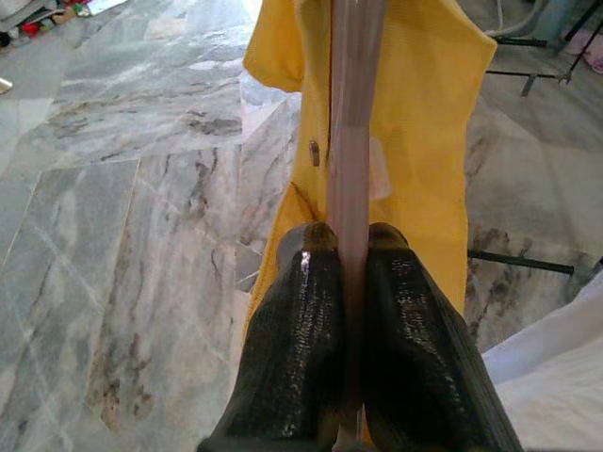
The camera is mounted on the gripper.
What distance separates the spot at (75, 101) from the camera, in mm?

~1277 mm

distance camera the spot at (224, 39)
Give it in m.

~1.400 m

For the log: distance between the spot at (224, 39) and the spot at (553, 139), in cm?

~113.2 cm

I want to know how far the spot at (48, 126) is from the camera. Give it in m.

~1.222 m

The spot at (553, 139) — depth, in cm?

~104.6 cm

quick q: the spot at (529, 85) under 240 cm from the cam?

yes

